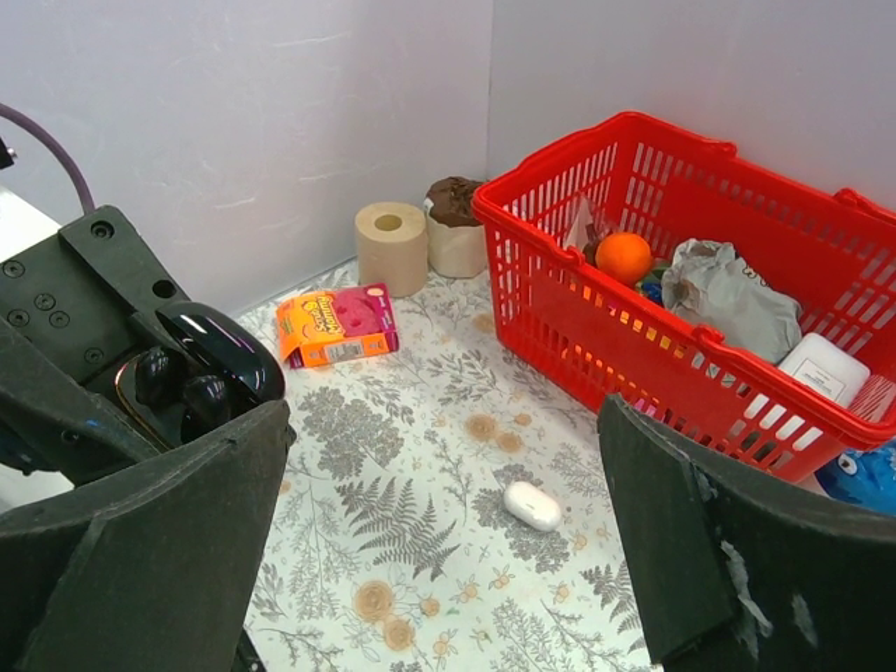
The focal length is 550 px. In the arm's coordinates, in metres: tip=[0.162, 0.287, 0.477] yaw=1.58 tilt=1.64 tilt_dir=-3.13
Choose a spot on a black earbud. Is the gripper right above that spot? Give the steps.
Black earbud: at (163, 370)
Where the gripper would land: below the picture
Offset right in the picture ≈ -0.085 m
Offset up in the picture ≈ 0.020 m
Picture right, in the arm's axes = (cos(yaw), sin(yaw)) = (cos(1.58), sin(1.58)) = (-0.009, 1.000)
Picture up, in the arm's axes = (-sin(yaw), cos(yaw)) = (-1.000, -0.009)
Move = offset right × picture right + offset up × picture up = -0.085 × (-0.009, 1.000) + 0.020 × (-1.000, -0.009) = (-0.019, -0.085) m
Target = tip + move = (0.162, 0.287) + (-0.019, -0.085) = (0.143, 0.202) m
Length of the move = √((-0.019)² + (-0.085)²) = 0.087 m
Lined up (within 0.02 m)? 0.087 ≥ 0.02, so no
